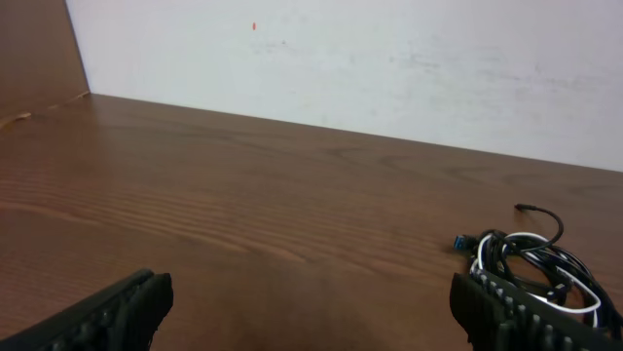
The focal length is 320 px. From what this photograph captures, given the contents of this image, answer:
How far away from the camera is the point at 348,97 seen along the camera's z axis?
0.587 meters

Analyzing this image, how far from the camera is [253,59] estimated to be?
1.895ft

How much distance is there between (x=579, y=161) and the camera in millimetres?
587

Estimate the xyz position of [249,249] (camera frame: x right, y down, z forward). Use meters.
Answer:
(-0.067, 0.076, 0.331)

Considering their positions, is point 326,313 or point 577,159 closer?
point 326,313

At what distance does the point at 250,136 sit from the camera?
557 mm

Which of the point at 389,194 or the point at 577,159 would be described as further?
the point at 577,159

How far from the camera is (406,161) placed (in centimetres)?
53.2

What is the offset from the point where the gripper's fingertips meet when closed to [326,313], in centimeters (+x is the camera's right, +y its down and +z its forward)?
(1.2, 8.6, 18.1)

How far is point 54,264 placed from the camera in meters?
0.289

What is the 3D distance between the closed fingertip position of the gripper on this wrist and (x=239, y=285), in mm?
218

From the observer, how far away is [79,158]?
44.3 cm

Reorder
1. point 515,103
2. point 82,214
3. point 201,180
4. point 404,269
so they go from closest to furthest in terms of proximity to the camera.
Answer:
point 404,269, point 82,214, point 201,180, point 515,103

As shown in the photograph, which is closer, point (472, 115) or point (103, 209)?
point (103, 209)

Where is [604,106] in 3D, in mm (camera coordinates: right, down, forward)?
(495, -118, 534)

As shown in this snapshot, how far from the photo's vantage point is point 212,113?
62.7 cm

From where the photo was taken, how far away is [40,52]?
1.792 ft

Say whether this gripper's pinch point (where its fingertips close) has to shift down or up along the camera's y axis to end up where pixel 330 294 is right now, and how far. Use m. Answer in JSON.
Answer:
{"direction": "down", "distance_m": 0.076}

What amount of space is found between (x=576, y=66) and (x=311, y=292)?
22.08 inches

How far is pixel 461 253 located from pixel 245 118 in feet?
1.465

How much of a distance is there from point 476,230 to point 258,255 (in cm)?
27.0

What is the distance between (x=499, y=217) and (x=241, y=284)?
0.345 metres

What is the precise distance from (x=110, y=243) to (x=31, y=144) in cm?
27.9

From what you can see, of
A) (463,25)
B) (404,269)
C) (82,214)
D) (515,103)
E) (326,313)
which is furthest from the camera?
(515,103)

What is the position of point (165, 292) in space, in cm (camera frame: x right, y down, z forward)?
(-4.8, 3.8, 10.2)

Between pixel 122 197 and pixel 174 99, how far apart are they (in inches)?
12.60

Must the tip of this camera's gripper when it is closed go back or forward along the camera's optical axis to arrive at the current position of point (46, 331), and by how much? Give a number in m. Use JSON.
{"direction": "back", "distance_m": 0.036}
